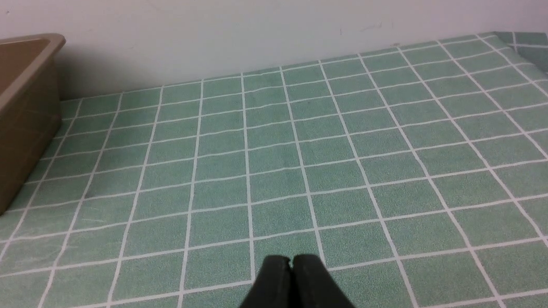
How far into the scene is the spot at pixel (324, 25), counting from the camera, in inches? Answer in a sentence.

The spot at pixel (324, 25) sits 21.5 inches from the camera.

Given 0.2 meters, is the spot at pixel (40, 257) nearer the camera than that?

no

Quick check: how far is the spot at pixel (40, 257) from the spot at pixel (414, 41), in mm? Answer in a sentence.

The spot at pixel (414, 41) lies at a distance from the spot at pixel (40, 257) of about 455 millimeters.

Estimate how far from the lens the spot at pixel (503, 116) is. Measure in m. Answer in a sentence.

The spot at pixel (503, 116) has a depth from the camera of 0.420 meters.

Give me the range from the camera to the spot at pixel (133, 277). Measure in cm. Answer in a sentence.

The camera sees the spot at pixel (133, 277) at a depth of 32.1 centimeters.

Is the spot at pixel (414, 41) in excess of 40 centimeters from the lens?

yes

